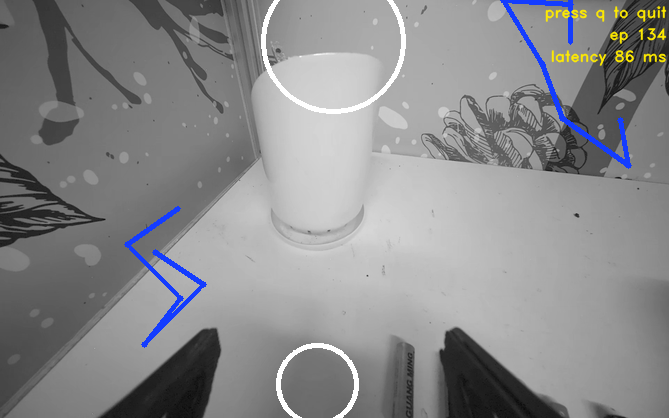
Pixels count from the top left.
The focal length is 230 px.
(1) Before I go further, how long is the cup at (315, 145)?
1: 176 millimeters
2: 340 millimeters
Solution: 1
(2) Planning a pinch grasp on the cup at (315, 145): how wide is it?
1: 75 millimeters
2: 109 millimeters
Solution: 2
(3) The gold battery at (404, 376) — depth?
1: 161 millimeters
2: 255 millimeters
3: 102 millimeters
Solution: 1
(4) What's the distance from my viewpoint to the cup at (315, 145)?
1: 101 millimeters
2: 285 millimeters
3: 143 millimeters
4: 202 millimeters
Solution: 4
